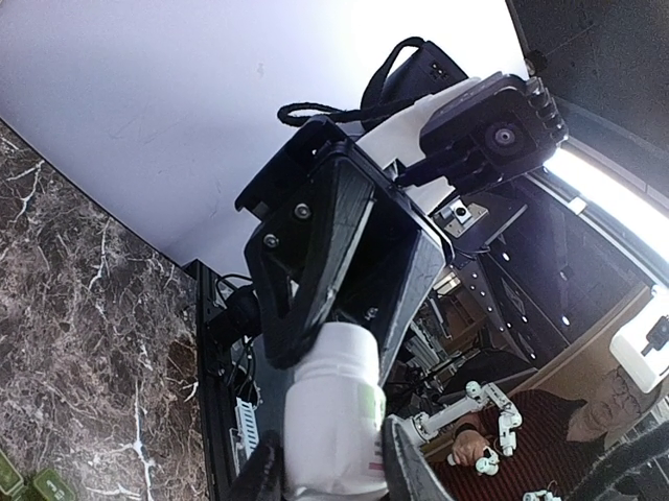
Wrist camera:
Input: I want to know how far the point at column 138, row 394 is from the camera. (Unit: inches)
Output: about 16 inches
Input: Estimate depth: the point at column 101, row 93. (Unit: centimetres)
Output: about 53 centimetres
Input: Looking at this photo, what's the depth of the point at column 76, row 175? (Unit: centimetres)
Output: about 60 centimetres
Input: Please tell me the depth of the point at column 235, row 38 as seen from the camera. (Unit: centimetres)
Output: about 55 centimetres
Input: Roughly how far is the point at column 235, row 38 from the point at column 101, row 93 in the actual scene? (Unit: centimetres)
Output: about 27 centimetres
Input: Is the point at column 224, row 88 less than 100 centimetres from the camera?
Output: yes
